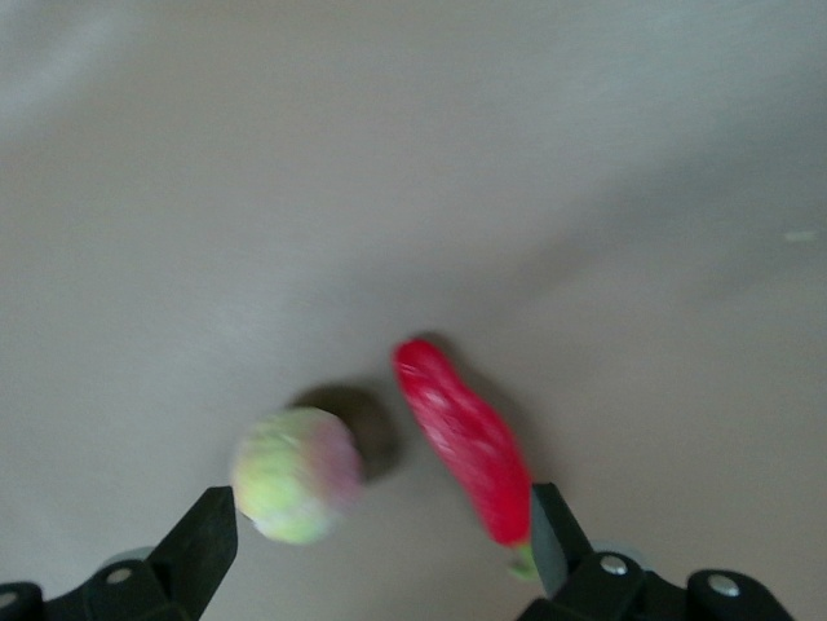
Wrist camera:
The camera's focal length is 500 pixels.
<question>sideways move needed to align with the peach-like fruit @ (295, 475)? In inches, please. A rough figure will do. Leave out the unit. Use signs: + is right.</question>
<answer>-2</answer>
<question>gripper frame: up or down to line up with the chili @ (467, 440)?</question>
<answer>down</answer>
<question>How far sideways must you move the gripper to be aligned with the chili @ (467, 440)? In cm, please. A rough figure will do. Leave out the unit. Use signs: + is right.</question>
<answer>4</answer>
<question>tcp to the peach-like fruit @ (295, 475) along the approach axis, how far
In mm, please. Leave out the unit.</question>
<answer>107</answer>
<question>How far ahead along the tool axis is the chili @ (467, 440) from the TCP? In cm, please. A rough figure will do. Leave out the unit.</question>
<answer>12</answer>
